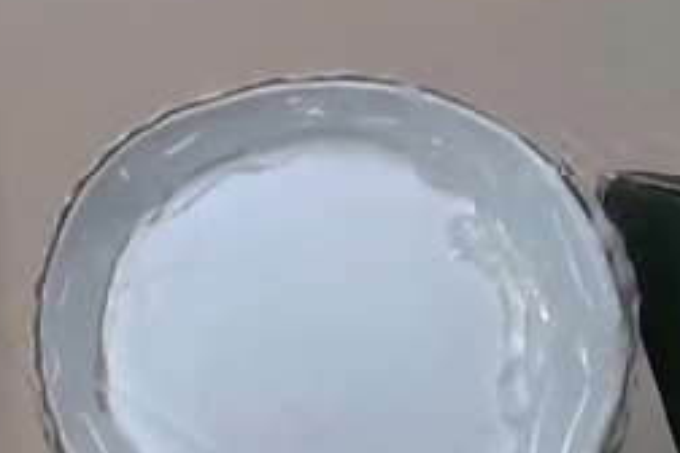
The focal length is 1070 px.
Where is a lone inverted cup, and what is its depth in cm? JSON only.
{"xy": [338, 335], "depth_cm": 9.2}
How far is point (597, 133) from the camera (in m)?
0.192
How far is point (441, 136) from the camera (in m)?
0.103
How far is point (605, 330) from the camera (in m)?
0.088
